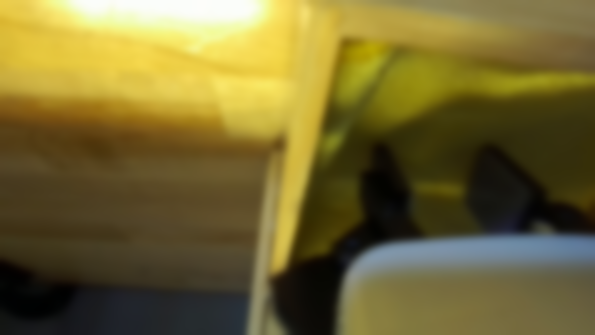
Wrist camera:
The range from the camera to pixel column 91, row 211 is 11.4 in.
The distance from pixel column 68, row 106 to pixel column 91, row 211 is 5.7 in.
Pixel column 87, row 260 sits 16.1 in from the camera.
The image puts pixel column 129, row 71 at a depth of 6.1 in.
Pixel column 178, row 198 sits 10.2 in from the camera.
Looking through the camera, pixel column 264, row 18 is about 5.1 in away.
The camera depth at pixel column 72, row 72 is 6.2 in.
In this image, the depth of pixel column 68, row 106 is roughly 7.0 in.
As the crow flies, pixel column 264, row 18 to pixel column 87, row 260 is 16.2 in.
